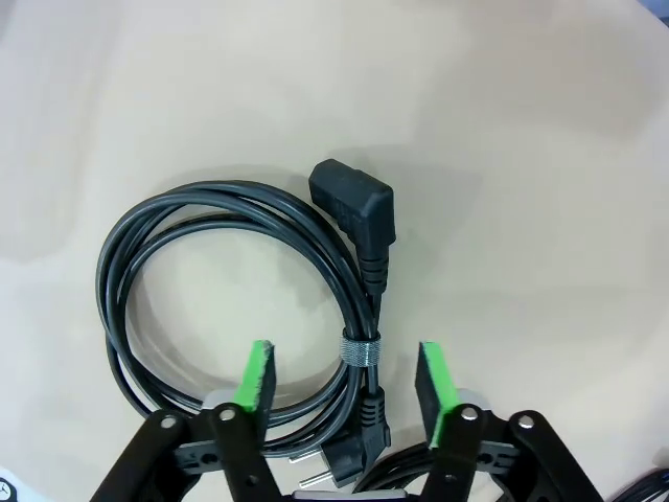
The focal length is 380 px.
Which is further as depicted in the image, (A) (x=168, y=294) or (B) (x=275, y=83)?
(A) (x=168, y=294)

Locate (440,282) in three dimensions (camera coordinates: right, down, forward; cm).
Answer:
(5.1, 1.1, 17.9)

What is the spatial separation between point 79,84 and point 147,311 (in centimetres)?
13.7

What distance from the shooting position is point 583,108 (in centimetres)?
14.8

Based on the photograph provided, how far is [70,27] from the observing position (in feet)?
0.495

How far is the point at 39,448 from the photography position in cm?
25.7

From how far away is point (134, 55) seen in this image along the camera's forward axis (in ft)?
0.512

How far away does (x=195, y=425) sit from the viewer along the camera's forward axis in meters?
0.094

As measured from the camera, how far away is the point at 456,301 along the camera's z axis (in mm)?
181

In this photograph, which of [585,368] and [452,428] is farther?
[585,368]

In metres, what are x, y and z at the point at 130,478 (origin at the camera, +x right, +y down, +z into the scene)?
(-0.049, 0.053, 0.071)

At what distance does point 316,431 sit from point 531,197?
163mm

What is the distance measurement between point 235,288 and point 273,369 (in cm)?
6.7

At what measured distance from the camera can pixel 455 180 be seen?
165 millimetres

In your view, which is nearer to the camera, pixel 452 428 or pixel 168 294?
pixel 452 428

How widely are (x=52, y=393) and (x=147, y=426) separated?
229mm

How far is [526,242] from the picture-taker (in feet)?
0.558

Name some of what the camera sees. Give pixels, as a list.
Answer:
- tied cable [118, 272]
